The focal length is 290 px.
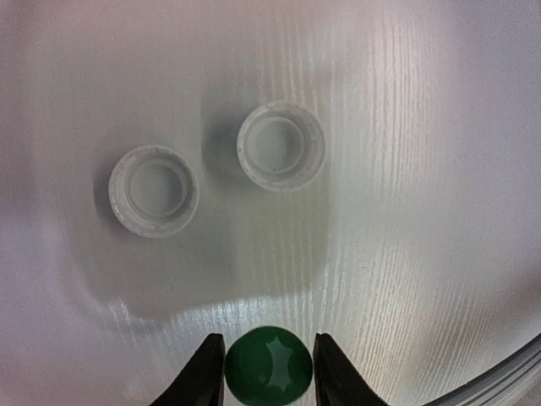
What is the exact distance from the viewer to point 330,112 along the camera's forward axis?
4.30 inches

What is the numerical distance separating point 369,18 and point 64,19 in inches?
5.09

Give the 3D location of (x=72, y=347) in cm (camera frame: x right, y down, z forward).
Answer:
(-9.8, 7.4, 10.7)

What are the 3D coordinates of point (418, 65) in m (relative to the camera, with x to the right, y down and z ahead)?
(0.070, -0.062, 0.112)

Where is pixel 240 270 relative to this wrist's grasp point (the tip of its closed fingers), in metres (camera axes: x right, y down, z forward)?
(-0.012, -0.024, 0.022)

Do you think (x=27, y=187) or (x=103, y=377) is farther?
(x=103, y=377)

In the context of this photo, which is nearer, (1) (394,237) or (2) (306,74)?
(2) (306,74)

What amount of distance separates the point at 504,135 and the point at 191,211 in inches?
7.08

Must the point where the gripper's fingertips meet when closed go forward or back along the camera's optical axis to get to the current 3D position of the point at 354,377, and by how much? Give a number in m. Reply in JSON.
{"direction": "back", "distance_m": 0.029}

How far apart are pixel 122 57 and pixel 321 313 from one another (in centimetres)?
13.9

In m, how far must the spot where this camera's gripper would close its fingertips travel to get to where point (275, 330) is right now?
0.012

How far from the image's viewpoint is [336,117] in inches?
4.32

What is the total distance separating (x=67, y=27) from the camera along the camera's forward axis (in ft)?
0.266

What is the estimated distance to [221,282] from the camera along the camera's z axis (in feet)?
0.374

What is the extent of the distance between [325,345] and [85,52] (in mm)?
135

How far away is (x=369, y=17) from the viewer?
104 mm

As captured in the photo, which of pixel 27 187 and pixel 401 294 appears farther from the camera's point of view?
pixel 401 294

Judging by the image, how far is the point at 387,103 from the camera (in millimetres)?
113

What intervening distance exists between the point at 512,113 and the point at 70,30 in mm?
239

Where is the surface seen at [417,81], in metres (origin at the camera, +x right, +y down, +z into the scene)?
(0.069, -0.054, 0.114)

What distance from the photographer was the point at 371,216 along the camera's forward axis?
122 millimetres

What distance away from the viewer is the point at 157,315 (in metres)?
0.112

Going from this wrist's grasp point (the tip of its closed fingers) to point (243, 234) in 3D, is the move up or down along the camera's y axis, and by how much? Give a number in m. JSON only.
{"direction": "up", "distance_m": 0.039}

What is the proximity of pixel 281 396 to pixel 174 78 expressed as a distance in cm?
11.5

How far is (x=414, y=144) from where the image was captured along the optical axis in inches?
4.70
